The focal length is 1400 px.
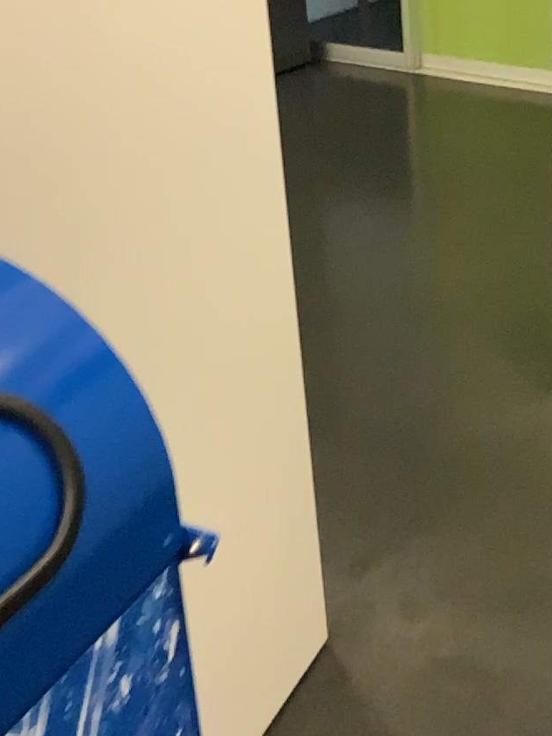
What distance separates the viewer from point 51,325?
3.31ft

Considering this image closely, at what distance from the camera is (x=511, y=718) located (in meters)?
2.12

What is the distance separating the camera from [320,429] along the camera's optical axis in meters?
2.97

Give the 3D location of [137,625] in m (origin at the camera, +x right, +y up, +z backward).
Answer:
(-0.10, -0.19, -1.04)

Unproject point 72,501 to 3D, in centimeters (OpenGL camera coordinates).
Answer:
(-13, -9, -95)

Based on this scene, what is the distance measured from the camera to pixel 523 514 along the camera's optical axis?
2606mm

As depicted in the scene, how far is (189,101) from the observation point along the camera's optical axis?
1.73m

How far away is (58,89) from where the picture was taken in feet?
4.86

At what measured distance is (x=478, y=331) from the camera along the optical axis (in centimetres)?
333

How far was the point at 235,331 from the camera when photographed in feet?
6.30

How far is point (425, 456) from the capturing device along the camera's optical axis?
283cm
